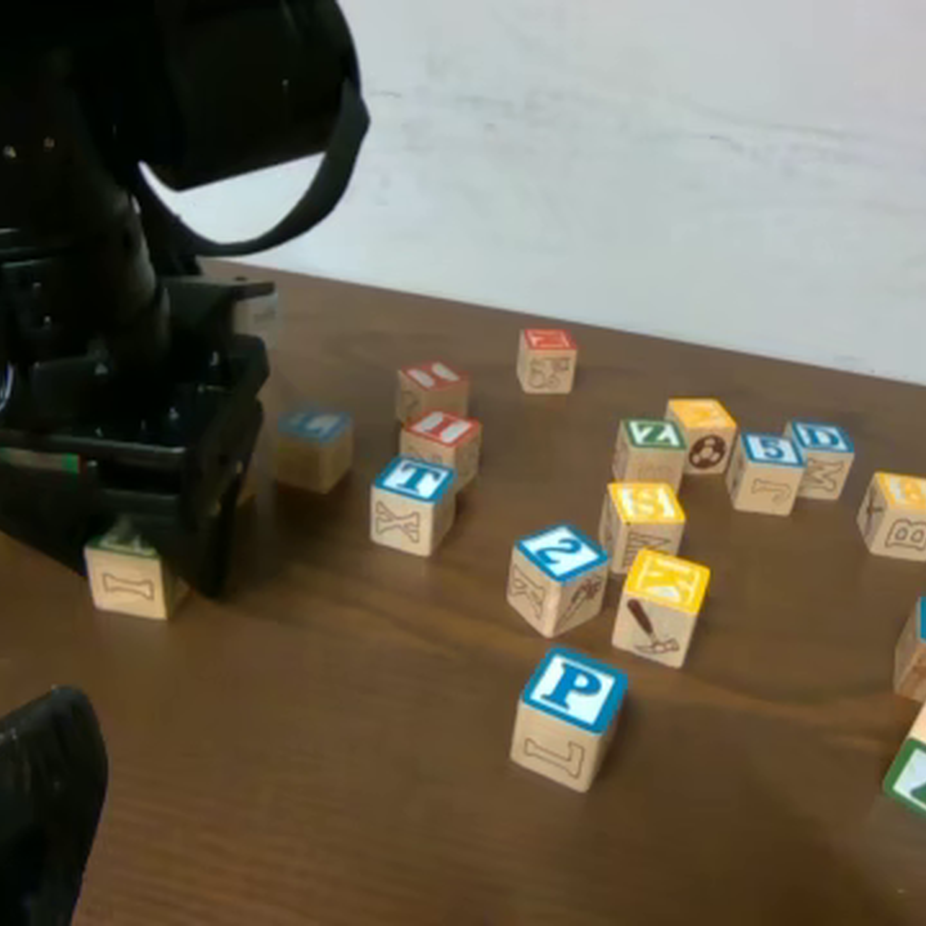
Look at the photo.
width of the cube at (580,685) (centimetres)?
3.1 centimetres

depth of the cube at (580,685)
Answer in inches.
11.0 inches

